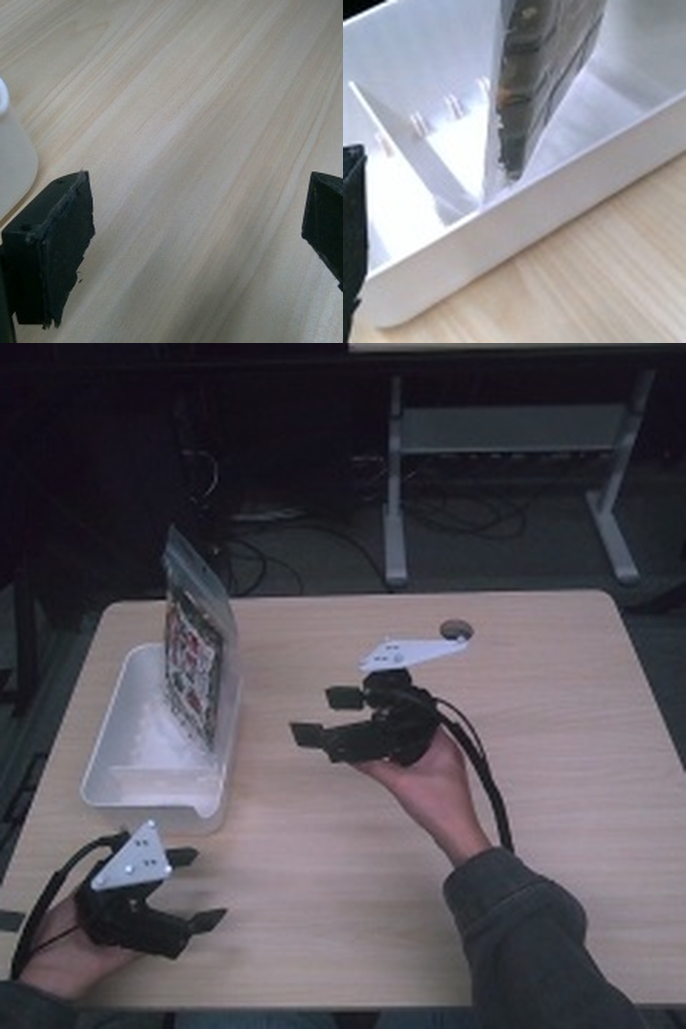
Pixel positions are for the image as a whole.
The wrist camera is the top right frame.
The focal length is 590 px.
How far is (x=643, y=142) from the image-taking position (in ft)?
0.95

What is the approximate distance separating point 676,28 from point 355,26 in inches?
7.05

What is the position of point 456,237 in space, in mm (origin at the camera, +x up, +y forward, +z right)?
(-29, 257, -25)

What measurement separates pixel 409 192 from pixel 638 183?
5.20 inches

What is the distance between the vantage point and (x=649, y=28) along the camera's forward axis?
1.119 feet

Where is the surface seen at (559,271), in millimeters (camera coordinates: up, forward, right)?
(-47, 289, 21)

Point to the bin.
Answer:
[649, 107]

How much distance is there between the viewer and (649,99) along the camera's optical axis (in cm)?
35.4

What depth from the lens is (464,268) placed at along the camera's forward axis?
10.87 inches

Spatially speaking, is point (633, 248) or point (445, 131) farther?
point (445, 131)

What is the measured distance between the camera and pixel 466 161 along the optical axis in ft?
1.18

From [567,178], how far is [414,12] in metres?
0.15

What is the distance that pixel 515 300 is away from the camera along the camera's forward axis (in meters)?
0.28

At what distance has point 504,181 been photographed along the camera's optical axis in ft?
0.90

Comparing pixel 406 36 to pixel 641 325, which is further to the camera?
pixel 406 36

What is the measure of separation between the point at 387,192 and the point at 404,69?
0.08 metres

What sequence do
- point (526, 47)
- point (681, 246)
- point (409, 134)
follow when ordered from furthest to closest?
point (409, 134) > point (681, 246) > point (526, 47)

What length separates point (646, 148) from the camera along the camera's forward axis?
0.29 meters

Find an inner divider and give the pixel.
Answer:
[404,148]
